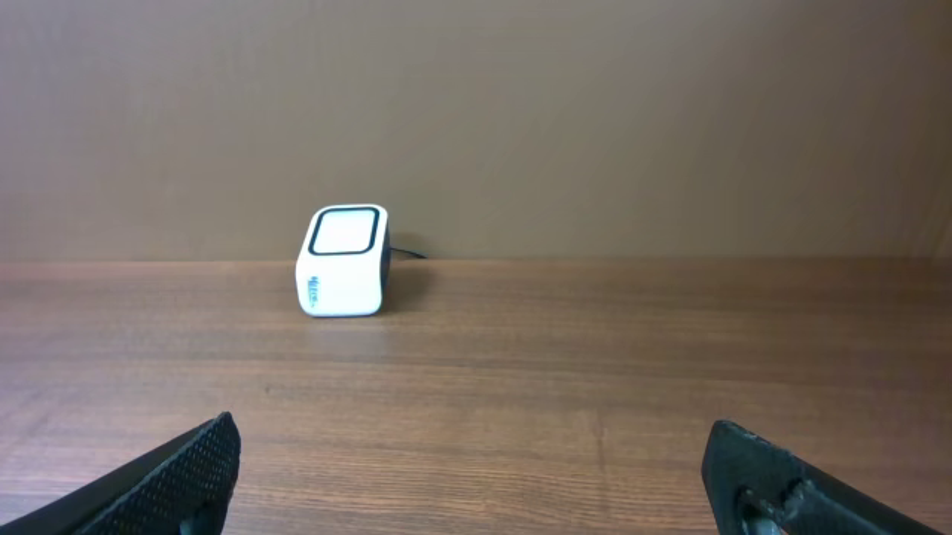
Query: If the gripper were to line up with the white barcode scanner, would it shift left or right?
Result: Left.
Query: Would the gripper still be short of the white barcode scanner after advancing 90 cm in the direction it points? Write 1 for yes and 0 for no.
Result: 0
